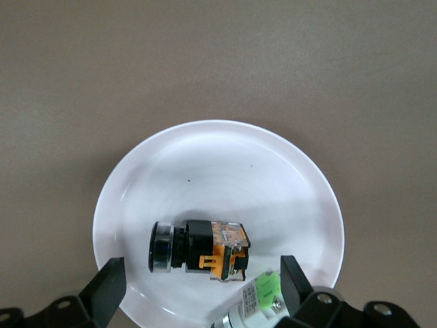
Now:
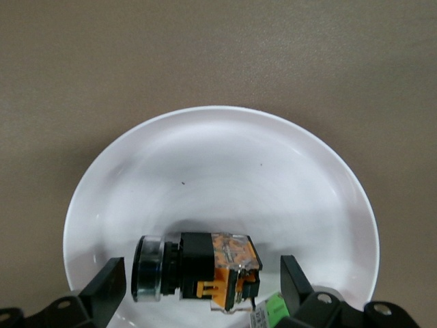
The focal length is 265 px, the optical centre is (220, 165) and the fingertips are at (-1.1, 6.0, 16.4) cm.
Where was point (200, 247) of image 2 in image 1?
[202, 230]
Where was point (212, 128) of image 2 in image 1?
[212, 137]
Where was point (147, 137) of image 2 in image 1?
[160, 144]
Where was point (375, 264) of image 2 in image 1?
[342, 247]
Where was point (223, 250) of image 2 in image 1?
[220, 233]
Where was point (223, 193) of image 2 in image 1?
[221, 189]
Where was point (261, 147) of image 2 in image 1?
[251, 152]
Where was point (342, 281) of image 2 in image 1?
[317, 262]
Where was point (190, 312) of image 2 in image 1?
[193, 281]
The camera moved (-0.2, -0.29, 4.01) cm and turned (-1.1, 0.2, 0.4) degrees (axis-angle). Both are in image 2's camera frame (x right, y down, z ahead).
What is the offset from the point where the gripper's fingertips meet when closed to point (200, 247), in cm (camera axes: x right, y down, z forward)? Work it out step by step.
Match in image 1: (202, 230)
Lens distortion: small
With the camera's turn undone = (202, 230) rotated by (1.1, -0.2, -0.4) degrees = (202, 225)
Parallax in y = 225 - 247 = -22 px
Pixels from centre = 225 - 165 = 60 px
Depth = (focal length · move down - pixels from centre · move ahead) / parallax = (265 · (-0.29) - 60 · 4.01) / (-22) = (-76.85 - 240.6) / (-22) = -317.45 / (-22) = 14.4 cm
Right of the camera = (x - centre x) · depth / focal length = (200 - 220) · 14.4 / 265 = -1.1 cm
Down from the camera = (y - centre y) · depth / focal length = (247 - 165) · 14.4 / 265 = 4.5 cm
Offset = (right, down, depth) - fingertips = (-1.1, 4.5, 14.4) - (-1.1, 6.0, 16.4) = (0.0, -1.5, -2.0) cm
Between the fingers? maybe
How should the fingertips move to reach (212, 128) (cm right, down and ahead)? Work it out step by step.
Match in image 1: (212, 137)
Lens distortion: small
With the camera's turn undone = (212, 137) rotated by (1.1, -0.2, -0.4) degrees = (211, 132)
Parallax in y = 132 - 128 = 4 px, too small to triangulate
Depth by eye ≈ 14.8 cm
Right of the camera = (x - centre x) · depth / focal length = (212 - 220) · 14.8 / 265 = -0.4 cm
Down from the camera = (y - centre y) · depth / focal length = (128 - 165) · 14.8 / 265 = -2.1 cm
Offset = (right, down, depth) - fingertips = (-0.4, -2.1, 14.8) - (-1.1, 6.0, 16.4) = (0.7, -8.1, -1.6) cm
Between the fingers? no
